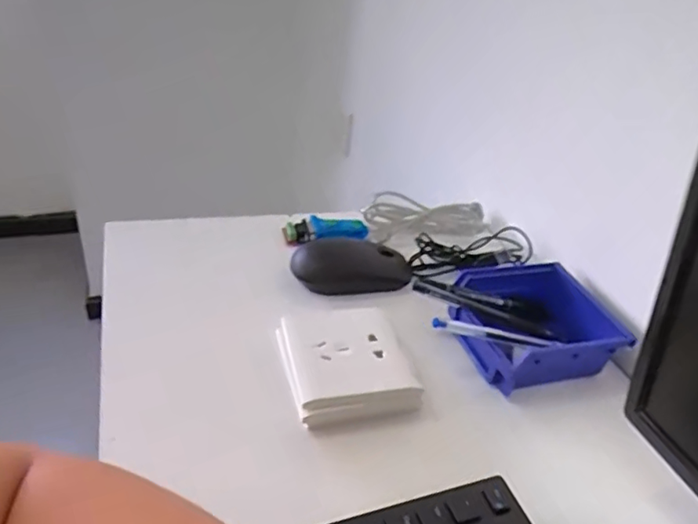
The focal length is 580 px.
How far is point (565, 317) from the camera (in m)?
0.454
